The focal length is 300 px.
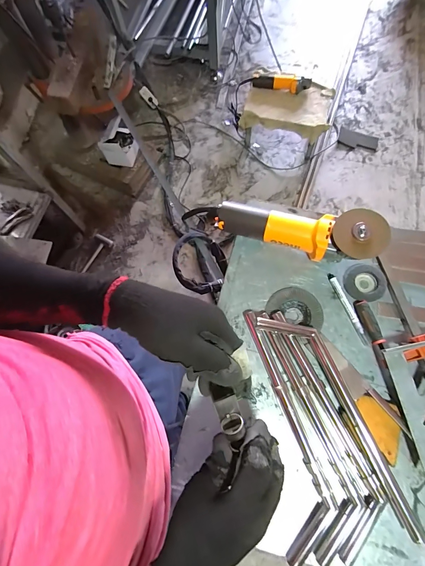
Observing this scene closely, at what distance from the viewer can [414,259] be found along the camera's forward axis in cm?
53.6

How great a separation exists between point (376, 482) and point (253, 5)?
2741mm

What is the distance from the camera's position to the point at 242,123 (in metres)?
1.56

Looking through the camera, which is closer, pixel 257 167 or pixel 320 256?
pixel 320 256

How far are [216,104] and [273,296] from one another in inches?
66.83

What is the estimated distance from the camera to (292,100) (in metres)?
1.46

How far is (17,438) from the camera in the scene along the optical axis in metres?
0.22

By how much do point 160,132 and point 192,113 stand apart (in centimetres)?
24.3

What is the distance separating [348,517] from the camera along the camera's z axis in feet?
1.39

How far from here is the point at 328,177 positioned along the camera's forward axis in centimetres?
163.8

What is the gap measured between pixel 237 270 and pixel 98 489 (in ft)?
1.26

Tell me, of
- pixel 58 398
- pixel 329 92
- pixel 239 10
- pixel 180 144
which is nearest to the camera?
pixel 58 398

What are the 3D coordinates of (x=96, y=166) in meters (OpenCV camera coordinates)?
(-0.634, -0.634, 1.644)

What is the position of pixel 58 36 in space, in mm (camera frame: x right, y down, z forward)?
(-922, -1481, 1808)

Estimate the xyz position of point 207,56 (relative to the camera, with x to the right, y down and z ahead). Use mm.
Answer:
(-33, -1379, 1835)

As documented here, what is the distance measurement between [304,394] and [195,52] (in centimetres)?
204.7

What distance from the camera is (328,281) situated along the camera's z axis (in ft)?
1.77

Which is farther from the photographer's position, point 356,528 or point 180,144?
point 180,144

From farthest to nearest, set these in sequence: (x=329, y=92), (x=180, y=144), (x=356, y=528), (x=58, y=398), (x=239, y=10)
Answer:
(x=239, y=10)
(x=180, y=144)
(x=329, y=92)
(x=356, y=528)
(x=58, y=398)

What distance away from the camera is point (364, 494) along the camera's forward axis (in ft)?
1.43

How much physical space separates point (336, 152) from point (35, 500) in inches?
73.96

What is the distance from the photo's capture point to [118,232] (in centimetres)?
161.1

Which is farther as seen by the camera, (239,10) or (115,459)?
(239,10)
